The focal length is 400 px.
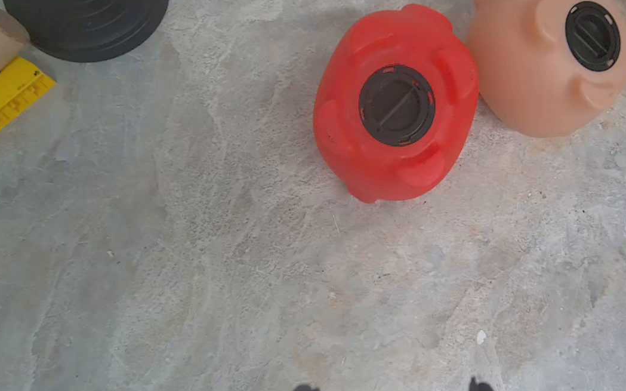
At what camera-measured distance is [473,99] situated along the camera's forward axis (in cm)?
22.4

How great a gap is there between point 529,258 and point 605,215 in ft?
0.248

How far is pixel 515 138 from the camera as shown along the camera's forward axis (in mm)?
299

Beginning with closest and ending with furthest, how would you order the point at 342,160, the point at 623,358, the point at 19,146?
1. the point at 342,160
2. the point at 623,358
3. the point at 19,146

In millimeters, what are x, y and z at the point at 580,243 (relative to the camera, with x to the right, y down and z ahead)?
(210, 37, 281)

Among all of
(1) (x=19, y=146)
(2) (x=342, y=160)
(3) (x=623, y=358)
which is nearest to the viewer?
(2) (x=342, y=160)

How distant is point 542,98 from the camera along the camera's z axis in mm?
235

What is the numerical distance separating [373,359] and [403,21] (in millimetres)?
211

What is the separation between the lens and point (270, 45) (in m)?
0.329

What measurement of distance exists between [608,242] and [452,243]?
0.422 ft

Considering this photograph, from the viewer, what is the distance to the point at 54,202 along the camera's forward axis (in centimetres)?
31.8

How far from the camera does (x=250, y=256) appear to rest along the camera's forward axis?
30.1 centimetres

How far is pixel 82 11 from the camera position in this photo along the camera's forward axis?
0.323 m

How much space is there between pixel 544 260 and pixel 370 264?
0.134 metres

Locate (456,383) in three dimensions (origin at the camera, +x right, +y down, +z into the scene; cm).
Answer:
(10.2, 12.3, 27.4)

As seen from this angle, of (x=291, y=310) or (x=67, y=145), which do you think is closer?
(x=291, y=310)

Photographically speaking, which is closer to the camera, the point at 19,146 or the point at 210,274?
the point at 210,274

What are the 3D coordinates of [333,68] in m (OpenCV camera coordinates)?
(0.014, -0.072, 0.242)

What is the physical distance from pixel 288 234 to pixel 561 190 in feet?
0.711

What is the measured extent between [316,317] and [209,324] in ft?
0.233

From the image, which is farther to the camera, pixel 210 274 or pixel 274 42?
pixel 274 42

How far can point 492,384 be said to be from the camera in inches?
10.66

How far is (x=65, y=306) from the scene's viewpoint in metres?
0.305
